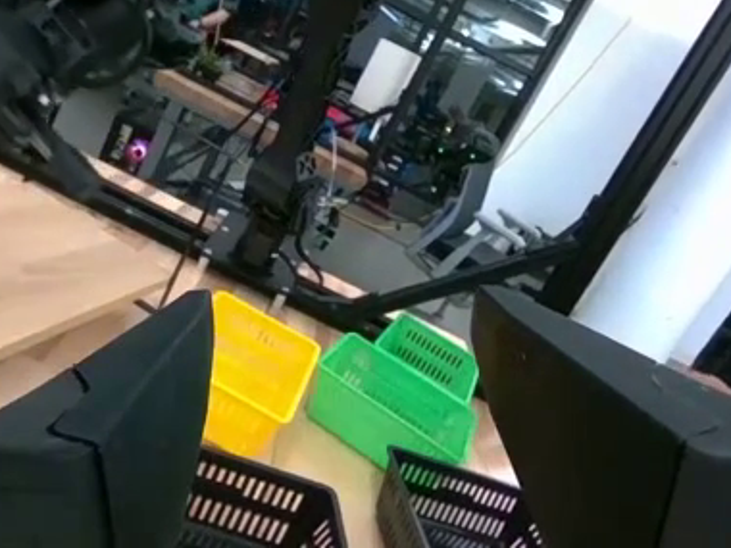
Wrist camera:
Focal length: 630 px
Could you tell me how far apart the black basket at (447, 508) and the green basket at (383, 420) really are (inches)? 3.4 inches
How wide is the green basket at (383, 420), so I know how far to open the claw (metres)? 0.153 metres
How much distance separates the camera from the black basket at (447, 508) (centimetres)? 51.8 centimetres
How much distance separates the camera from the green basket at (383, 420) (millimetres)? 557 millimetres
